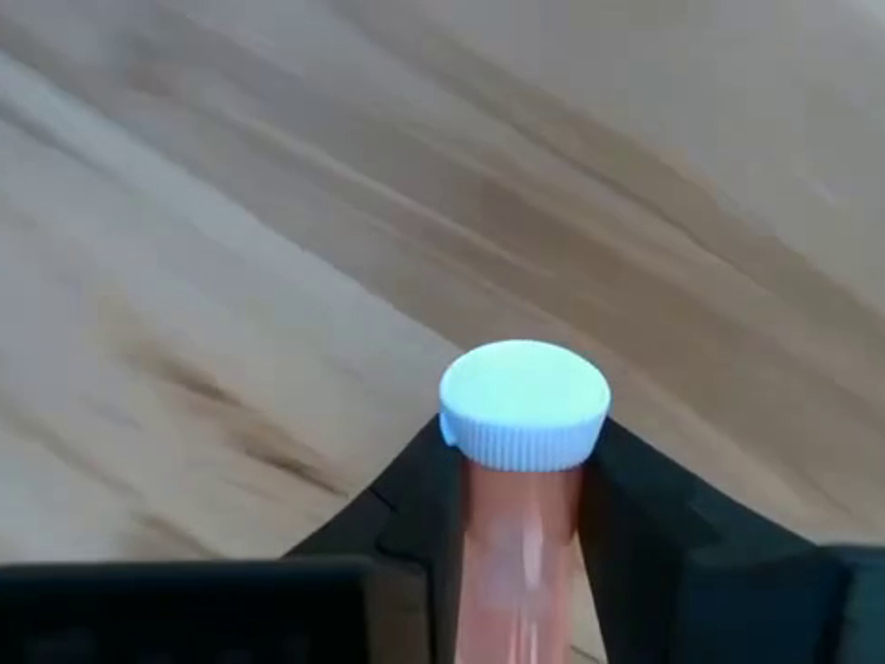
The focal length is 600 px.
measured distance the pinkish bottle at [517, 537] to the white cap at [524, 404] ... 2.1 cm
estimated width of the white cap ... 2.5 cm
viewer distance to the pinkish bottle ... 9.2 cm
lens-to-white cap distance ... 8.9 cm
